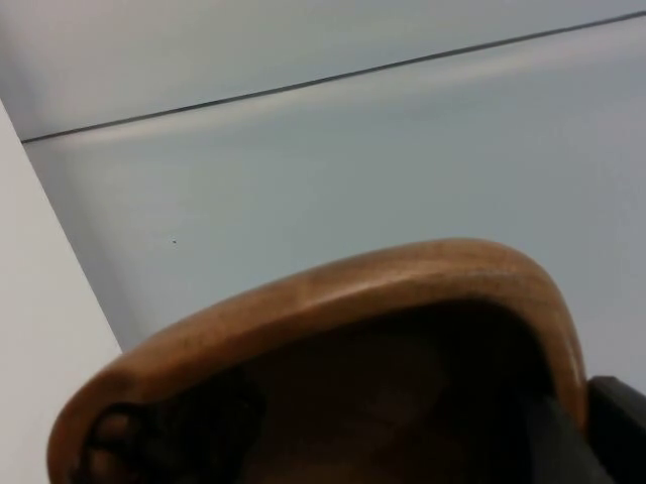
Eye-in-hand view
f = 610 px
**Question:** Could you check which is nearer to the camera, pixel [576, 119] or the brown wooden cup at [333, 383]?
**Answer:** The brown wooden cup at [333, 383].

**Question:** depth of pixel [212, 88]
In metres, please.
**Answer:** About 0.496 m.

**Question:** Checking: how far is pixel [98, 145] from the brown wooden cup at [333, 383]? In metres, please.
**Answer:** About 0.461 m.

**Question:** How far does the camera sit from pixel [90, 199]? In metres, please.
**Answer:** About 0.554 m.

